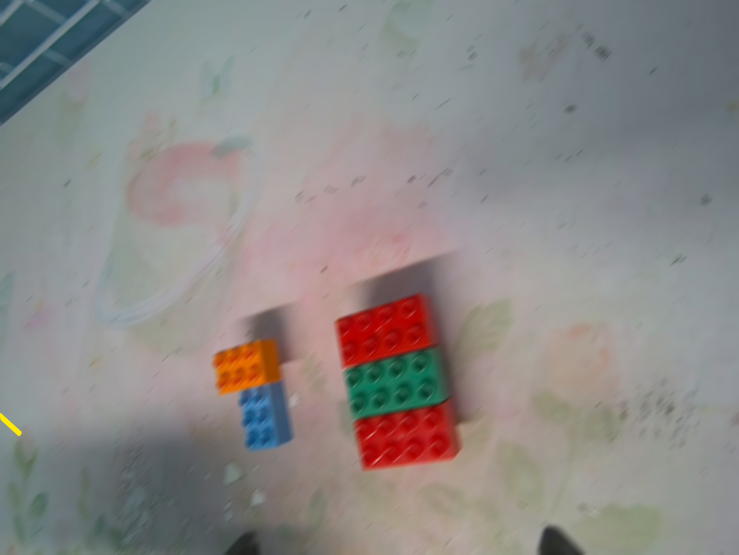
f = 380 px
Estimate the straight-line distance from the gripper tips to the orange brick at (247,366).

9.0 inches

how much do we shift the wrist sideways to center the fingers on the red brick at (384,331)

left by 0.2 inches

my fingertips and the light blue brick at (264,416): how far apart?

9.2 inches

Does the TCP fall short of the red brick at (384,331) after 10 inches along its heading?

no

